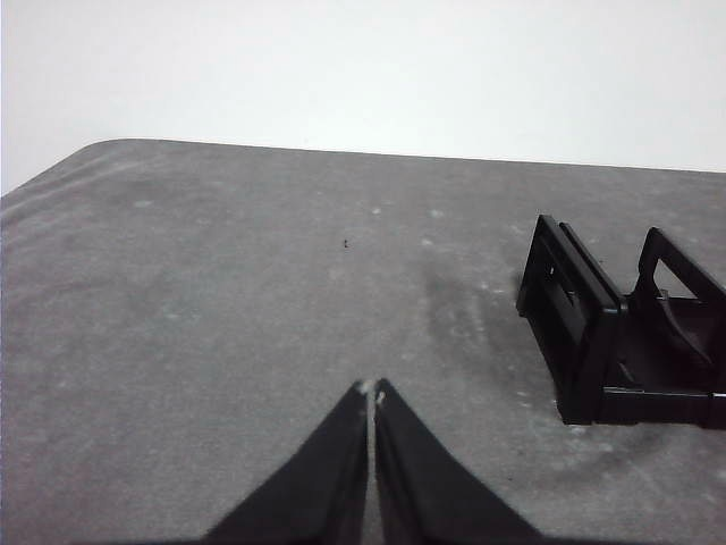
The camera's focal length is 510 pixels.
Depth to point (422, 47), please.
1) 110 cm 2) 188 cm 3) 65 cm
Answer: 3)
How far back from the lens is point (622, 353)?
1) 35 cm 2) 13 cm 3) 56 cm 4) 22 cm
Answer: 1)
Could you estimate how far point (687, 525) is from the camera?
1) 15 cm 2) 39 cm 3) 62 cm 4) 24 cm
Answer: 4)
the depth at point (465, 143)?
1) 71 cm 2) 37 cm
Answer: 1)
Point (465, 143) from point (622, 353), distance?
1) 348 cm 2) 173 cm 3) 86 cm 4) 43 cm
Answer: 4)
